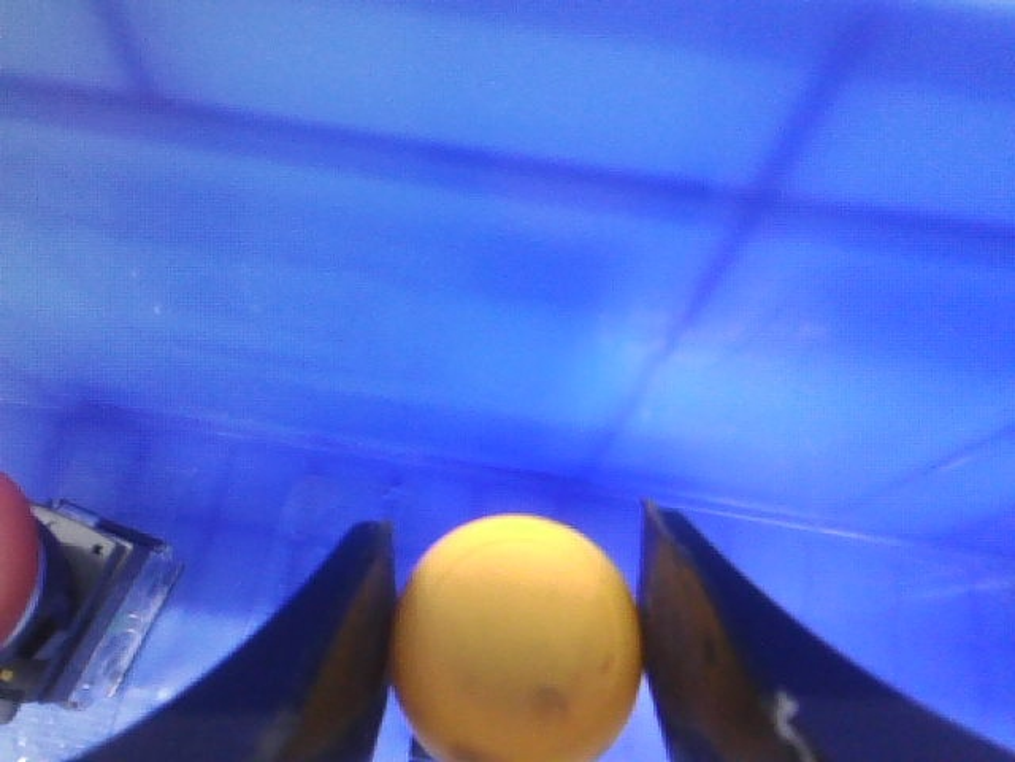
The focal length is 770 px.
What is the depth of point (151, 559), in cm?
16.8
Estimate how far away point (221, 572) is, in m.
0.175
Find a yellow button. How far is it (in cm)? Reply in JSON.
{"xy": [519, 637], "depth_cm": 10.3}
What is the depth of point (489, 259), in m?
0.096
